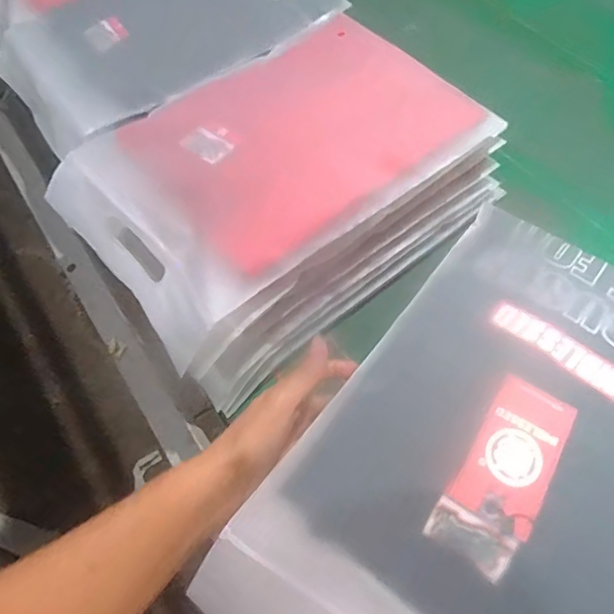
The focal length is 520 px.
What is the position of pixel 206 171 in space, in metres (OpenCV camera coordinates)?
(-0.083, -0.114, 0.443)

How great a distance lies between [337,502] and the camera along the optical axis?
314 mm

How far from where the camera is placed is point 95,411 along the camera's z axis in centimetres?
148.3

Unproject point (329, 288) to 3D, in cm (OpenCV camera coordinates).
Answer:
(2.1, -1.6, 46.5)

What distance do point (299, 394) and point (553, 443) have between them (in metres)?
0.163

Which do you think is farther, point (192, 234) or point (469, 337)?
point (192, 234)

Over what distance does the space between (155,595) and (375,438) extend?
16.8 centimetres

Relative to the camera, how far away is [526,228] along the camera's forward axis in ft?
1.311

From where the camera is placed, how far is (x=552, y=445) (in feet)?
0.992

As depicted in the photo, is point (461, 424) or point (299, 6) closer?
point (461, 424)

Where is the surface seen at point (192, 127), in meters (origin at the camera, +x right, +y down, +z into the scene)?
(-0.102, -0.162, 0.476)

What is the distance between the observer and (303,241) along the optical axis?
41.3cm

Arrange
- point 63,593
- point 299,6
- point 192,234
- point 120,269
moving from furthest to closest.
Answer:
point 299,6, point 120,269, point 192,234, point 63,593

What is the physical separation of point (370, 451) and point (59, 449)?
4.514 ft

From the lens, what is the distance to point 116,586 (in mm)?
315

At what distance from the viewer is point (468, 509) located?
289mm

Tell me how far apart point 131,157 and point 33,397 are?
47.84 inches

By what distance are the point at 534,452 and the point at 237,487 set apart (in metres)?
0.187

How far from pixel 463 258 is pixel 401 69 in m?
0.228

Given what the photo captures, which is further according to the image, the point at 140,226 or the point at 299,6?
the point at 299,6

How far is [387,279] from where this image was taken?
0.505 metres

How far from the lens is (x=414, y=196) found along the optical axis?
1.482 ft

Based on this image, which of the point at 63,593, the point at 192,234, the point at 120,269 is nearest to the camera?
the point at 63,593
